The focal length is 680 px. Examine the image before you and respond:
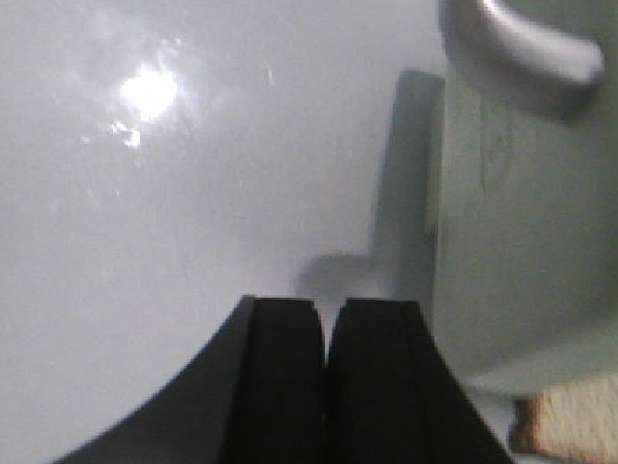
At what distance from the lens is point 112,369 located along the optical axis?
333 mm

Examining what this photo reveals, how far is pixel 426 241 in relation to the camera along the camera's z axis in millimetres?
402

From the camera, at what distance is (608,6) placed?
0.493 ft

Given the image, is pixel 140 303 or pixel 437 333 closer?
pixel 437 333

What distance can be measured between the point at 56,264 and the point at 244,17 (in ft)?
0.605

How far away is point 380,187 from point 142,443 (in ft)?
1.105

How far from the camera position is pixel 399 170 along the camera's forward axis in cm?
41.2

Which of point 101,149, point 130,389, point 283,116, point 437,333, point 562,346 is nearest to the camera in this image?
point 562,346

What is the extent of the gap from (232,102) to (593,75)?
26.9 cm

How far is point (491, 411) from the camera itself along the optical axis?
0.358m

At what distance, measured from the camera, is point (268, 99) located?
0.401m

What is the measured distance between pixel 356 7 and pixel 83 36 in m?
0.172

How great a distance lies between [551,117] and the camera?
166 millimetres

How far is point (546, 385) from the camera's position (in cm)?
21.1

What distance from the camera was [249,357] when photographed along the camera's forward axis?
0.323 feet

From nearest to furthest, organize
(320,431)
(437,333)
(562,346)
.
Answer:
(320,431) < (562,346) < (437,333)

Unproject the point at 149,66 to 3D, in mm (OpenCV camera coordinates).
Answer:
(-90, -94, 386)

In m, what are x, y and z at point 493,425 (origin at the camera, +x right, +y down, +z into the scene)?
(0.096, 0.100, 0.360)

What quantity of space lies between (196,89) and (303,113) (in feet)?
0.210

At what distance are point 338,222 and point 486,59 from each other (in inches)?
9.49

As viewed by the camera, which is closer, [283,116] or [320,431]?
[320,431]

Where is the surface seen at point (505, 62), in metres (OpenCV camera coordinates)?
(0.044, -0.038, 0.152)

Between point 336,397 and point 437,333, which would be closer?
point 336,397
